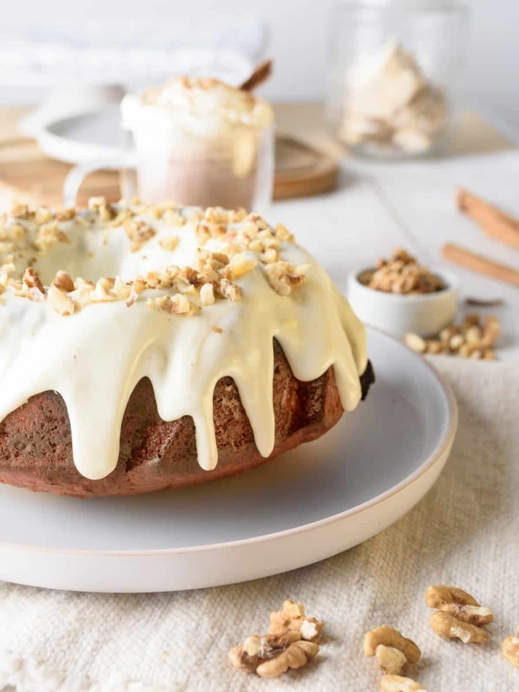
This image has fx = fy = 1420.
Before I go further, how long is the walnut half at x=273, y=654 (cm)? 3.4
How far away does the small white bowl sit from the point where this was shot (cm)? 79.5
How much length does the white mug have (cm)? 11.8
What would a ruler say the small white bowl is, lengthwise (cm)? 6.0
Please determine how far apart the white plate at x=83, y=136 and the walnut half at x=273, y=654 are. I need it in cm. 59.9
